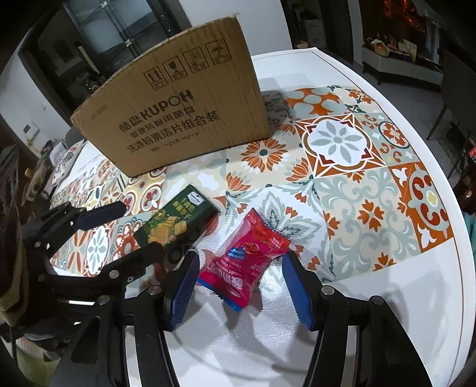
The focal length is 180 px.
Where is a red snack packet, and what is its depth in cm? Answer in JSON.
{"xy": [247, 262], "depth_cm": 12.8}
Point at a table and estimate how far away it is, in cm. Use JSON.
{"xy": [372, 286], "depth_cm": 10.9}
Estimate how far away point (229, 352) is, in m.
0.117
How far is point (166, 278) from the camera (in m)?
0.088
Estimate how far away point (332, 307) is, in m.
0.064
